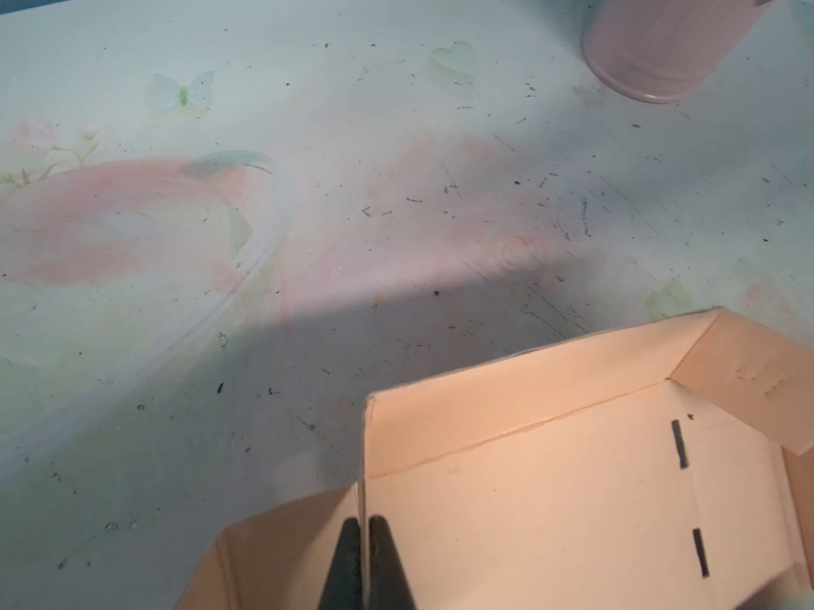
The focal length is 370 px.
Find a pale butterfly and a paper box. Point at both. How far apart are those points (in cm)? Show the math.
Pale butterfly: at (170, 95), depth: about 25.1 cm
Paper box: at (575, 480), depth: about 14.8 cm
Difference across the image: about 29.7 cm
Depth difference = 25.1 - 14.8 = 10.3 cm
Total distance = sqrt(difference across the image^2 + depth difference^2) = sqrt(29.7^2 + 10.3^2) = 31.4 cm
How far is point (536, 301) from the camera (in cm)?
21.2
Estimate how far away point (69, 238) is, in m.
0.211
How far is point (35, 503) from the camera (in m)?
0.165
